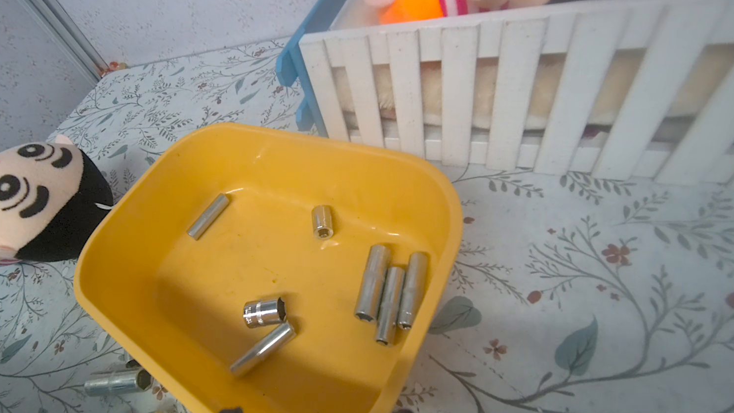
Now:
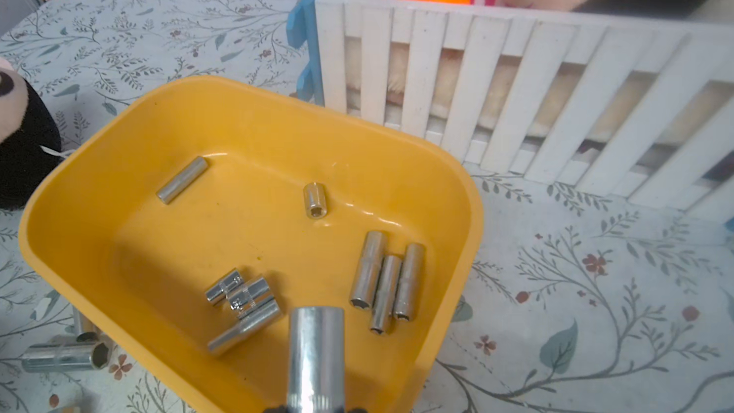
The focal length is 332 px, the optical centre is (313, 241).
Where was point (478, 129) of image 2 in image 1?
[475, 130]
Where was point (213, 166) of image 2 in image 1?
[234, 201]
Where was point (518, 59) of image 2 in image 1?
[496, 59]
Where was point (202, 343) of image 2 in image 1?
[228, 365]
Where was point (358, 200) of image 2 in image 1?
[362, 216]
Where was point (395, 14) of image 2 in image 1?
[370, 40]
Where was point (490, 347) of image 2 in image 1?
[500, 351]
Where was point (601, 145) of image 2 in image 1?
[608, 127]
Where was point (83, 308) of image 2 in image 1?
[121, 340]
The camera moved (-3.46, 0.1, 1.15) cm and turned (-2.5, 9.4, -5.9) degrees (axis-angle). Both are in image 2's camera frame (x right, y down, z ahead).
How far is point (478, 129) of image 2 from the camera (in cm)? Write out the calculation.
Same point in image 1: (475, 130)
Lens distortion: small, but non-square pixels can throw off triangulation
Estimated depth: about 23.6 cm
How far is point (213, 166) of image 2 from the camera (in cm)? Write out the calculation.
Same point in image 1: (234, 201)
Lens distortion: small
Corrected for the turn = (234, 201) rotated by (2.5, -9.4, 5.9) degrees = (179, 172)
Parallax in x = 179 - 213 = -34 px
Pixels from centre = 179 - 313 = -134 px
Depth = (focal length * move right - pixels from centre * move ahead) / parallax = (332 * (-3.46) - (-134) * 1.15) / (-34) = (-1148.72 - (-154.1)) / (-34) = -994.62 / (-34) = 29.3 cm
